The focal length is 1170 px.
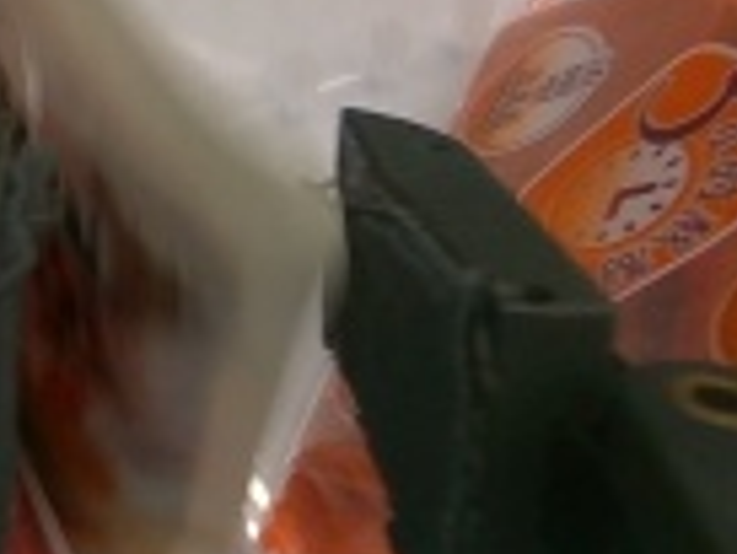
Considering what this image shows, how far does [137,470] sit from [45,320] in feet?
0.07

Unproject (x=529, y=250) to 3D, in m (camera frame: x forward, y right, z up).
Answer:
(0.084, 0.010, 0.002)

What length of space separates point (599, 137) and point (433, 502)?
157 millimetres

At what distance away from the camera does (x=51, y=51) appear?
88 millimetres

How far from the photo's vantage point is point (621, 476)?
0.243 feet

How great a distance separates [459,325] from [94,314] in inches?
2.15

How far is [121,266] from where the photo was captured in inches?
3.69

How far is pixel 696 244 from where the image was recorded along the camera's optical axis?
0.635 ft

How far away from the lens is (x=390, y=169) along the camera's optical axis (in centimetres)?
9.4

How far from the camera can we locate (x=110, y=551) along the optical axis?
0.548ft

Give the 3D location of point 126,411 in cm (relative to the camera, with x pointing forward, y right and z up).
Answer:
(13.7, -2.8, -1.6)

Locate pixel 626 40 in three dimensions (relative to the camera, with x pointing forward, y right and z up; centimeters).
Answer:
(24.7, 5.0, 4.8)

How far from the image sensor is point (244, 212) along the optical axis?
78 mm

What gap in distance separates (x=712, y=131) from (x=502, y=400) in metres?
0.14

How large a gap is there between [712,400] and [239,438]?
0.06 meters

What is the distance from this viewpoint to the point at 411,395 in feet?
0.28

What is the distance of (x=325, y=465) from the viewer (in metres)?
0.23
